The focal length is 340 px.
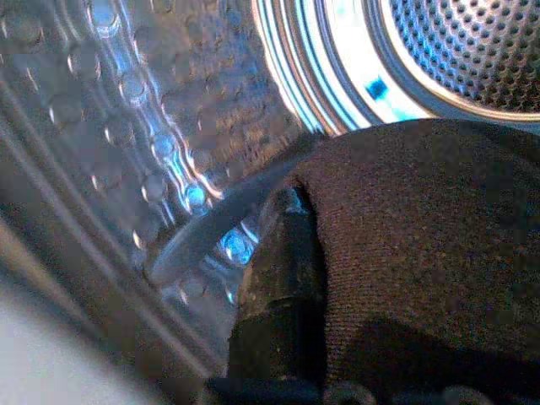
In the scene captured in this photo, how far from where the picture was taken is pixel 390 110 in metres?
0.472

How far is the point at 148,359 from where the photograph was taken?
195 millimetres

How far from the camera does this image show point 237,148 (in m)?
0.392

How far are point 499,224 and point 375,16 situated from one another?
1.501 ft

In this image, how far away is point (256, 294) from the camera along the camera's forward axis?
65 millimetres

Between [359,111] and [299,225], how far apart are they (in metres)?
0.435

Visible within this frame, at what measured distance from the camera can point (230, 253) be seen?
0.315 metres

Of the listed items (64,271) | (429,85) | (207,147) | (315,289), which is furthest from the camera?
(429,85)

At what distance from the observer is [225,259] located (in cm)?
30.8

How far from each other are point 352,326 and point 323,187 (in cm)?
3.5

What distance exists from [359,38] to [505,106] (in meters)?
0.200

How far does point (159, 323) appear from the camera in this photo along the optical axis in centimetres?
22.4

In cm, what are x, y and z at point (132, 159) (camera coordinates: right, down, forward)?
(-11.6, -3.2, 28.5)

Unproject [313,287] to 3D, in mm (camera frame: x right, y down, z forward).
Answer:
(8, 17, 64)

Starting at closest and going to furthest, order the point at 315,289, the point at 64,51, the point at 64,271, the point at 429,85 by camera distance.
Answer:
1. the point at 315,289
2. the point at 64,271
3. the point at 64,51
4. the point at 429,85

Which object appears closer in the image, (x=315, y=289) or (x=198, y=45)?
(x=315, y=289)

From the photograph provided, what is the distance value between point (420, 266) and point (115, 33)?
1.015 feet

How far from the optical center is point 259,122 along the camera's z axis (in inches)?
16.90

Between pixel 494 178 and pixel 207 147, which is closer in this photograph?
pixel 494 178

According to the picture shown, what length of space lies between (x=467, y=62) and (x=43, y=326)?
0.493 metres

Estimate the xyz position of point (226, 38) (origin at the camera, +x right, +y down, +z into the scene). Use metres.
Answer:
(-0.051, -0.185, 0.396)

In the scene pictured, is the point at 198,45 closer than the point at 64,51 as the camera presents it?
No

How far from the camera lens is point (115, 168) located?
26.9cm
